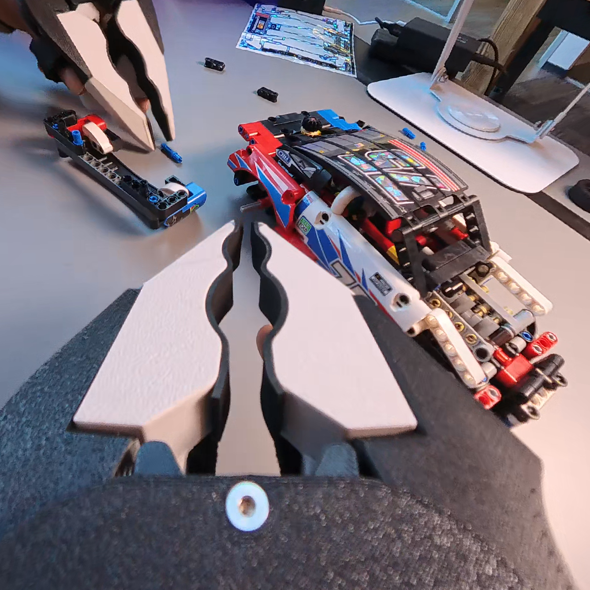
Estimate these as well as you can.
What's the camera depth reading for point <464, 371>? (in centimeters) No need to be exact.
19 centimeters

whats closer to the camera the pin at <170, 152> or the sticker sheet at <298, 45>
the pin

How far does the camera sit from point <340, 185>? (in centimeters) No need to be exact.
21 centimeters

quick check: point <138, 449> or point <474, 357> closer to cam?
point <138, 449>

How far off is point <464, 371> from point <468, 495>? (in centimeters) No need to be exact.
14 centimeters

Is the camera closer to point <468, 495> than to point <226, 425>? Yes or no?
yes

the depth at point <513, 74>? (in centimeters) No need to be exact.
172 centimeters

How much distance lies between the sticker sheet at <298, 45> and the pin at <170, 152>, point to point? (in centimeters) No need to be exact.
32 centimeters

